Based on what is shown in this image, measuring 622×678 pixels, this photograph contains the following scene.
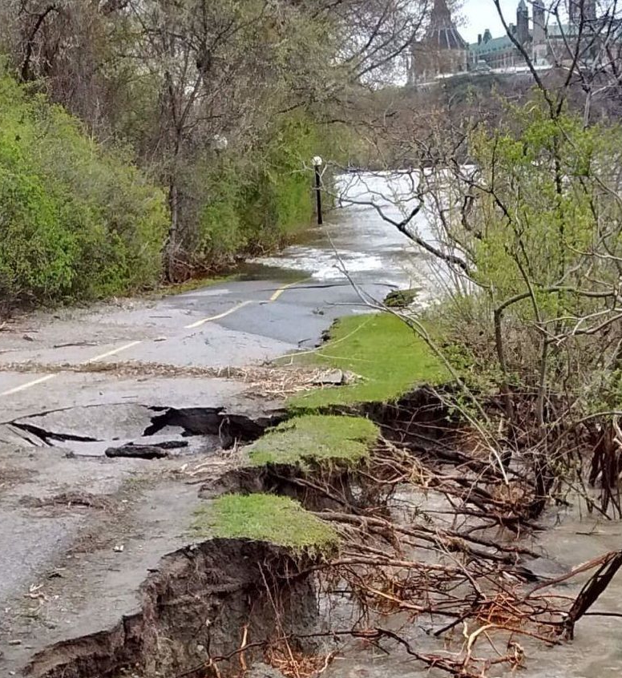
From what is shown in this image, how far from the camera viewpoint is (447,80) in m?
23.1

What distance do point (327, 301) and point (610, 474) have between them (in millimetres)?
10945

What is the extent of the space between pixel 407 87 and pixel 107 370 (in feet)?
67.6

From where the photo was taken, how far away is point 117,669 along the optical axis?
519 cm

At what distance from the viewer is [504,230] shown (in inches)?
362

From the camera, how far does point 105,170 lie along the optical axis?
1897 cm

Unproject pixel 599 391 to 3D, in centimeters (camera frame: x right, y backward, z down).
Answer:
(230, -824, 41)

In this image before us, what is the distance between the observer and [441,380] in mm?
10632

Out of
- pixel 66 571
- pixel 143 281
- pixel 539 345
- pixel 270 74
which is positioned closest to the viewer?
pixel 66 571

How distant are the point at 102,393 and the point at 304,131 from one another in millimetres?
19893

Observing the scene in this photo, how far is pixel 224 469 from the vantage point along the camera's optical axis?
25.8 ft

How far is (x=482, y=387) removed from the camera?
9.49m

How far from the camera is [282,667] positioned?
5925 millimetres

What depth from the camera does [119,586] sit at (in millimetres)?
5739

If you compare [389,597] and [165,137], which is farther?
[165,137]

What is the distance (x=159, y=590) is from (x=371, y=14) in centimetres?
2644

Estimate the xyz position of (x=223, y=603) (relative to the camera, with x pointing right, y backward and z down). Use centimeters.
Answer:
(-52, -616, 156)

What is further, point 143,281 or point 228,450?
point 143,281

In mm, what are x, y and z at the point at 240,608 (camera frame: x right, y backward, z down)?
(-425, -6253, 1612)

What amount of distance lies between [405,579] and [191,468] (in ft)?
6.57

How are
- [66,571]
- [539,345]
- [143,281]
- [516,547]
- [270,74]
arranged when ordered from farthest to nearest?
1. [270,74]
2. [143,281]
3. [539,345]
4. [516,547]
5. [66,571]

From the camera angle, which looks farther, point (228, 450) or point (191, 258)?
point (191, 258)

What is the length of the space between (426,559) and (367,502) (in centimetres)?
86
